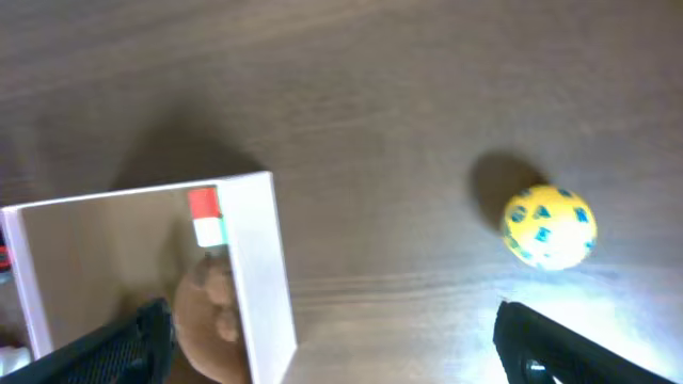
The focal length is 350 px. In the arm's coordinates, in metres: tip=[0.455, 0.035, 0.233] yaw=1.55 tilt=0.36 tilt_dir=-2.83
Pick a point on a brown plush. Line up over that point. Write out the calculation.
Brown plush: pixel (205, 305)
Where the gripper would land: (370, 205)
Gap right in the image: about -0.135 m
Gap up in the image: about -0.080 m
Image right, in the arm's axes = (cos(yaw), sin(yaw)) = (cos(1.55), sin(1.55)) = (0.021, 1.000)
Image up, in the arm's axes = (-sin(yaw), cos(yaw)) = (-1.000, 0.021)
Move = gap right * image right + gap up * image up = -0.135 * (0.021, 1.000) + (-0.080) * (-1.000, 0.021) = (0.077, -0.137) m
Target = tip + move = (0.455, 0.035) + (0.077, -0.137) = (0.532, -0.102) m
Distance to move = sqrt(0.077^2 + (-0.137)^2) = 0.157 m
Lined up before the move (within 0.02 m)? 0.157 >= 0.02, so no
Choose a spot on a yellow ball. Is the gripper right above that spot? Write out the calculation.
Yellow ball: pixel (549, 220)
Where the gripper would land: (370, 205)
Gap right in the image: about 0.135 m
Gap up in the image: about 0.001 m
Image right, in the arm's axes = (cos(yaw), sin(yaw)) = (cos(1.55), sin(1.55)) = (0.021, 1.000)
Image up, in the arm's axes = (-sin(yaw), cos(yaw)) = (-1.000, 0.021)
Move = gap right * image right + gap up * image up = 0.135 * (0.021, 1.000) + 0.001 * (-1.000, 0.021) = (0.002, 0.135) m
Target = tip + move = (0.455, 0.035) + (0.002, 0.135) = (0.457, 0.170) m
Distance to move = sqrt(0.002^2 + 0.135^2) = 0.135 m
Lined up (within 0.02 m)? 0.135 >= 0.02, so no
